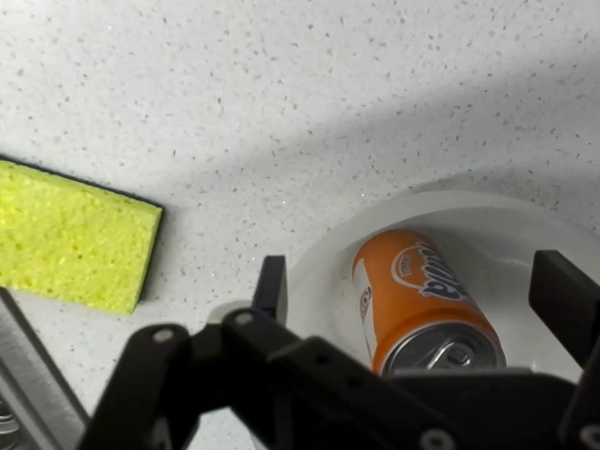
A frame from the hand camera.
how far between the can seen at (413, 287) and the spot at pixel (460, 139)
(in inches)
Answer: Best guess: 4.2 inches.
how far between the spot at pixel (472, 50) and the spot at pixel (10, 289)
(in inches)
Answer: Best guess: 12.0 inches.
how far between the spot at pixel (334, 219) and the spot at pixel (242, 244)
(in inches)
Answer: Best guess: 2.3 inches.
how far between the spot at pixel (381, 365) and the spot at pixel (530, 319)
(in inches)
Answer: Best guess: 6.6 inches.
